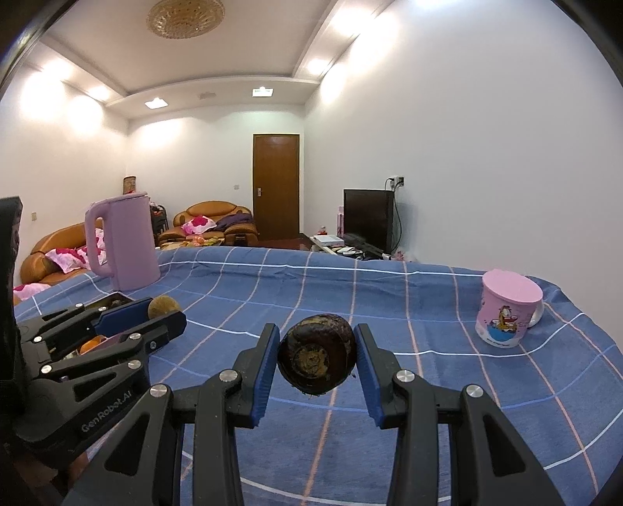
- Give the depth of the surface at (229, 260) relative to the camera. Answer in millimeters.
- About 479 mm
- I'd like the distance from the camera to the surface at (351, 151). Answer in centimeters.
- About 229 cm
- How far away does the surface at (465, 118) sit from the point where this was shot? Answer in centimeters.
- About 88 cm
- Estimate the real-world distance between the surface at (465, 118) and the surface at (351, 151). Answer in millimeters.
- About 1536 mm
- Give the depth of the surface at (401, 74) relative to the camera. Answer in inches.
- About 49 in
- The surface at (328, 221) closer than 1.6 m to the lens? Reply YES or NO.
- NO
